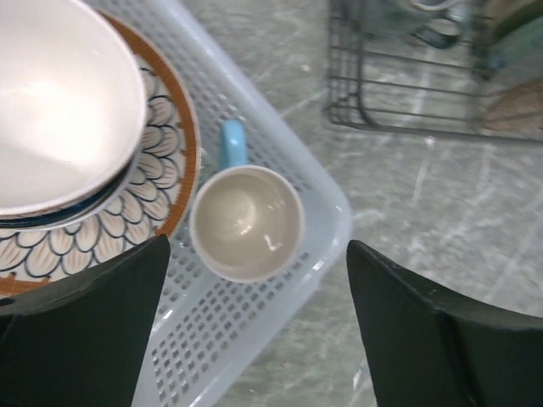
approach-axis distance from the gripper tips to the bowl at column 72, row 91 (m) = 0.084
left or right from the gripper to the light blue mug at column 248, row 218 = left
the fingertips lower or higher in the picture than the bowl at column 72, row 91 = lower
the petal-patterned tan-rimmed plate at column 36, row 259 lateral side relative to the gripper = left
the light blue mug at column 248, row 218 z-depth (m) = 0.271
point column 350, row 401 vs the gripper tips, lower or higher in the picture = lower
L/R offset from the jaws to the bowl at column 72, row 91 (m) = 0.106 to the left
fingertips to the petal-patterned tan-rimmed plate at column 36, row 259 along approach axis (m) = 0.039
